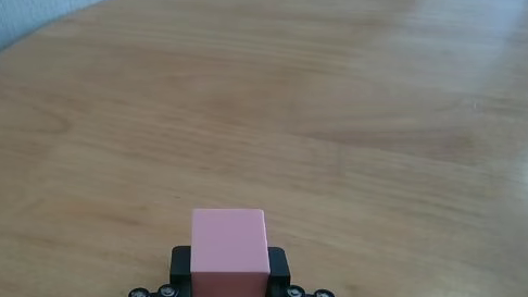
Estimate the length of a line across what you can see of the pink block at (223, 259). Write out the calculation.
Physical span ≈ 2.8 cm
Endpoints: (191, 259), (267, 259)
Span in pixels = 267 - 191 = 76 px
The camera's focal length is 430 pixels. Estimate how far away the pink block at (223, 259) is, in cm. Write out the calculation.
Depth = focal length × physical span / span in pixels = 430 × 2.8 / 76 = 15.8 cm
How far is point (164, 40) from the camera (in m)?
0.357
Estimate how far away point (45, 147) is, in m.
0.261
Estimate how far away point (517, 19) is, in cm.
36.4
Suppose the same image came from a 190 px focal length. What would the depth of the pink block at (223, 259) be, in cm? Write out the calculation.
Depth = focal length × physical span / span in pixels = 190 × 2.8 / 76 = 7.0 cm
